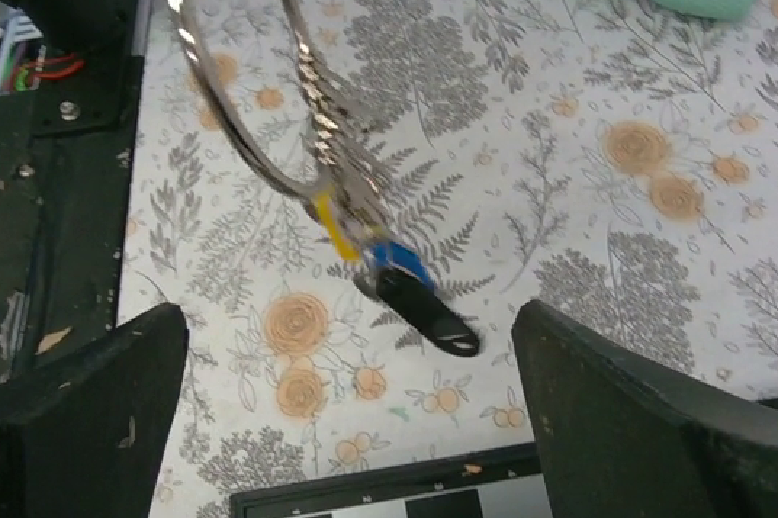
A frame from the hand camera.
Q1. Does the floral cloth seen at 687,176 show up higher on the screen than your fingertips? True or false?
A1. True.

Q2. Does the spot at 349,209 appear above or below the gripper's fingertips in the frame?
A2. In the frame, the spot at 349,209 is above the gripper's fingertips.

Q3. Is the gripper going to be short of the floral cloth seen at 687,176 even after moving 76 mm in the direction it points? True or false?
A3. true

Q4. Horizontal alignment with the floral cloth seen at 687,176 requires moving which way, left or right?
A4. I'm going with right.

